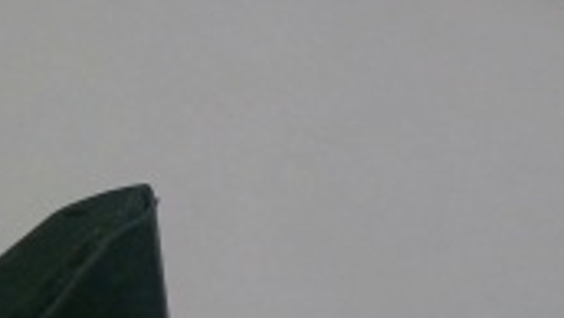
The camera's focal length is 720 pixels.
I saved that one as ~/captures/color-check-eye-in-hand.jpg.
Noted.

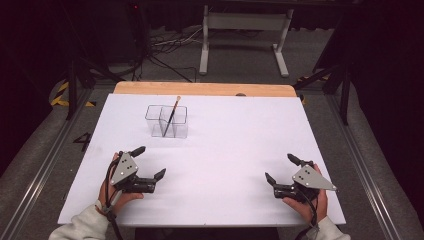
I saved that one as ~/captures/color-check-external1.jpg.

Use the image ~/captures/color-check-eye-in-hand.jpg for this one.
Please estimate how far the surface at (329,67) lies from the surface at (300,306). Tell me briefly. Straight line: 13.6 cm.
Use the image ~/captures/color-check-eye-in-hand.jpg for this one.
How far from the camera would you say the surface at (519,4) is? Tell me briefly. The surface at (519,4) sits about 39.6 cm away.
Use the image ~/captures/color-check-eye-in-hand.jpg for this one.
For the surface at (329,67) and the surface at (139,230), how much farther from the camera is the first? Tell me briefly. Looks like 21.7 cm.
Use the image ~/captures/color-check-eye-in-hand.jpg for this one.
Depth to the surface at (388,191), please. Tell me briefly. Around 24.2 cm.
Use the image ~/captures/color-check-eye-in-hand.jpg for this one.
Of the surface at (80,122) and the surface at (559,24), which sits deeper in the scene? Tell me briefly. I think the surface at (559,24).
